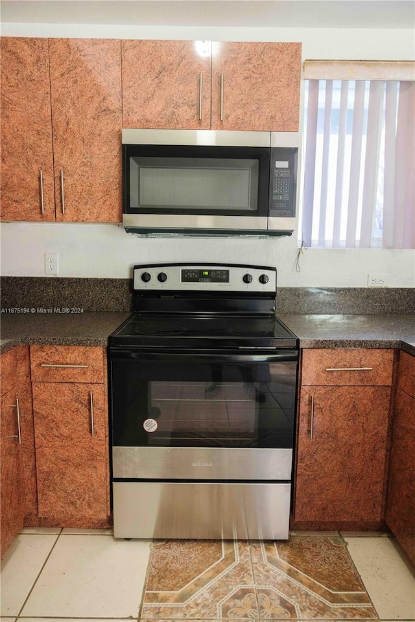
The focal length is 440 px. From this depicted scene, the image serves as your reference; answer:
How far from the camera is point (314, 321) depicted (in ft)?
7.02

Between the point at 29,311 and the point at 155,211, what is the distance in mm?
899

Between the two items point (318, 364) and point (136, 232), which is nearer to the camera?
point (318, 364)

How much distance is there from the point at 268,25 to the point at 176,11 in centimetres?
45

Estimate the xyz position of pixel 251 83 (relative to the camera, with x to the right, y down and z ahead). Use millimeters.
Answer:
(191, -979, 1896)

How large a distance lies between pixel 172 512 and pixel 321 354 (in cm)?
91

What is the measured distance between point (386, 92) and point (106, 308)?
1777mm

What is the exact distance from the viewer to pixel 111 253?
7.54 ft

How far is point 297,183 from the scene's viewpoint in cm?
213

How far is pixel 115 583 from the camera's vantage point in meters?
1.65

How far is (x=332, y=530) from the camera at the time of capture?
6.43ft

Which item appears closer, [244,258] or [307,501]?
[307,501]

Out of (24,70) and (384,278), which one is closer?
(24,70)

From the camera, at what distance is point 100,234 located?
90.1 inches

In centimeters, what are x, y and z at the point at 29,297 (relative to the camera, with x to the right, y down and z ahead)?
(-93, -7, 230)

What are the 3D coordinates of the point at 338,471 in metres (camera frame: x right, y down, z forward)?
(0.55, 0.67, 1.84)

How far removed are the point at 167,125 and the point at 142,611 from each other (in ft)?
6.22

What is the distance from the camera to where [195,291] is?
224cm

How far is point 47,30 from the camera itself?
2150 mm

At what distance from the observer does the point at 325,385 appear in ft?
5.86

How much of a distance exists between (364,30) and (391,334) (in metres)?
1.49
